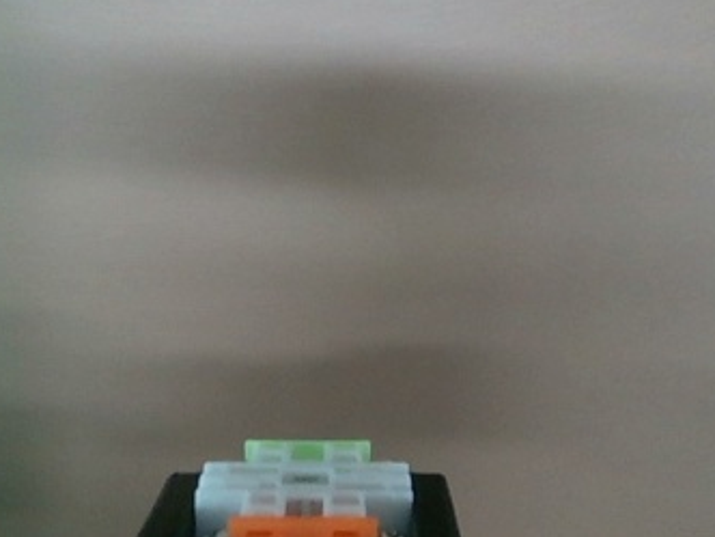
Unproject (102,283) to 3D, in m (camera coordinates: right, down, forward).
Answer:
(-0.075, 0.004, 0.245)

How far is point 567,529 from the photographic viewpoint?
277mm

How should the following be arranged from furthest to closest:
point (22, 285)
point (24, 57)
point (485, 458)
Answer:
point (485, 458), point (22, 285), point (24, 57)

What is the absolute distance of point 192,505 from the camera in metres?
0.15

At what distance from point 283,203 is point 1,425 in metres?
0.11

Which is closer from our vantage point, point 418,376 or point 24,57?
point 24,57

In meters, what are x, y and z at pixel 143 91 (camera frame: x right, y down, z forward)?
(-0.059, -0.049, 0.227)

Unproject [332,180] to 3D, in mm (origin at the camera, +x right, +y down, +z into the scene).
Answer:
(-7, -25, 237)

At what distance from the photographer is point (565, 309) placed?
25.2 centimetres

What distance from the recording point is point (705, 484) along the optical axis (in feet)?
0.90

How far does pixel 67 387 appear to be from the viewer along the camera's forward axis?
25.5 cm

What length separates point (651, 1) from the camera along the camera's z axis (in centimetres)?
22.3

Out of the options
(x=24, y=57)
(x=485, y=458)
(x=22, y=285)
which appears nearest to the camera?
(x=24, y=57)

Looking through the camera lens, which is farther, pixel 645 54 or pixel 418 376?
pixel 418 376

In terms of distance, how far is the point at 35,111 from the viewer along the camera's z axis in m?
0.23

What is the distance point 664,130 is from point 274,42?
0.11 m

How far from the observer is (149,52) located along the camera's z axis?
22.4 cm

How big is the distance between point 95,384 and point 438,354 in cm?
10.4

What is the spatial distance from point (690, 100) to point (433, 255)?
3.34 inches

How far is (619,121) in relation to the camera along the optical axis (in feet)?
0.77

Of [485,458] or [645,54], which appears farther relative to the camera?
[485,458]
